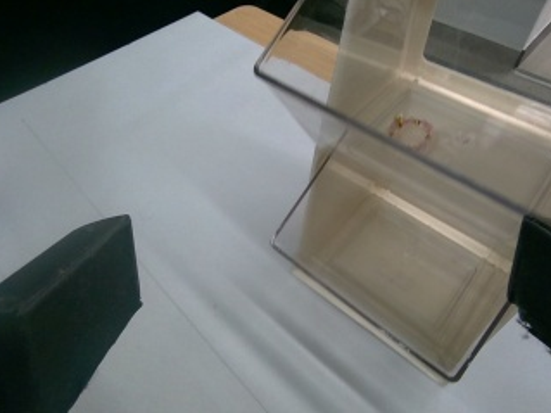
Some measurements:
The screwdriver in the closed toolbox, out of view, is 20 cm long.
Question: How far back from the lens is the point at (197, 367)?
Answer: About 272 millimeters.

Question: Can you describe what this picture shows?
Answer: Two clear-fronted plastic bins stand open on a white surface, with a small pinkish ring in the upper one and your dark gripper fingers at the edges.

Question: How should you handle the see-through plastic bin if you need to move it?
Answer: Gently, holding it by the rim.

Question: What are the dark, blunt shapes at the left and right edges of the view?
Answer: Your gripper's fingers.

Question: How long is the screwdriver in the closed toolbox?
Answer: The screwdriver is 20 cm long.

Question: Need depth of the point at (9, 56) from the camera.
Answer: About 685 millimeters.

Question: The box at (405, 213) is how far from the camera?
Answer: About 334 millimeters.

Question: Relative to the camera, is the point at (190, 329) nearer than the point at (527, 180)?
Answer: No.

